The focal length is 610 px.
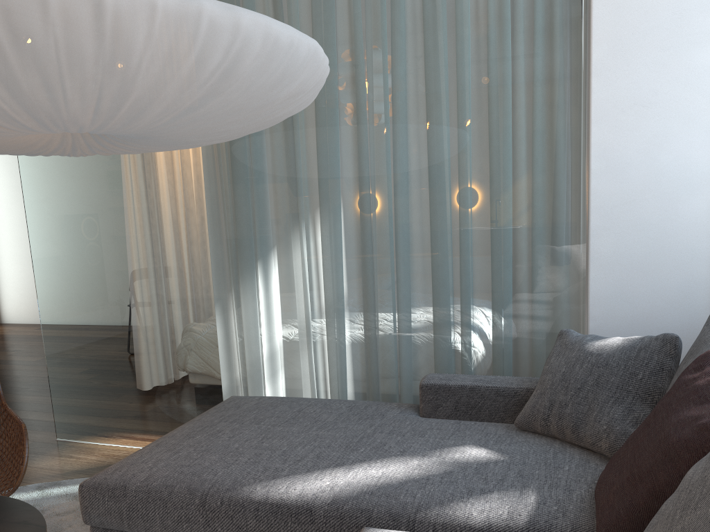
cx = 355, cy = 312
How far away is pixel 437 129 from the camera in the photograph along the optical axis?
2525 mm

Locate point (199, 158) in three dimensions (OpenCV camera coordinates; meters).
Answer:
(-0.74, -0.73, 2.92)

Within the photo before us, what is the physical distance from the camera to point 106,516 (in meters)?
1.94

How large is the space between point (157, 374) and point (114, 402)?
35cm

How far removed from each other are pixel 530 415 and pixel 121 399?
7.39 feet

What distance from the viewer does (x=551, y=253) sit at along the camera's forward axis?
8.07 ft

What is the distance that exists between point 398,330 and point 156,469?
1.20 meters

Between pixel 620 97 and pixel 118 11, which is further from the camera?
pixel 620 97

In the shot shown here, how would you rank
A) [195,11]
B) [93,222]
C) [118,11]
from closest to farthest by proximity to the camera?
[118,11] → [195,11] → [93,222]

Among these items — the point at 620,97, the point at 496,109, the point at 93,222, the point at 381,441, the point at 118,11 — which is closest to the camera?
the point at 118,11

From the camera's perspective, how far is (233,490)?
1819mm

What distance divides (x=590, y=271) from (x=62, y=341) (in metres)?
2.75

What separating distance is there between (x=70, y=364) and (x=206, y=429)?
59.4 inches

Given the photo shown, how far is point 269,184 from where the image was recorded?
9.25 feet

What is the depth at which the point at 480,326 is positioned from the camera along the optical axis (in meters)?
2.61

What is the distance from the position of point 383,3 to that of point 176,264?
5.06 ft

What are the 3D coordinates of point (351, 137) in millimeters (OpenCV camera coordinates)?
(-16, -756, 2652)

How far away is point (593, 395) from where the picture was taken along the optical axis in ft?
6.34

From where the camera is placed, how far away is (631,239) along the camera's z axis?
2.35 metres

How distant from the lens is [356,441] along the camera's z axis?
2.09m

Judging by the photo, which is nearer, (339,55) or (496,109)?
(496,109)

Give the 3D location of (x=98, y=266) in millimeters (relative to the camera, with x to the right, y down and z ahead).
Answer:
(-1350, -241, 3231)

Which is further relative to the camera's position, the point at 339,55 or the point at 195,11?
the point at 339,55
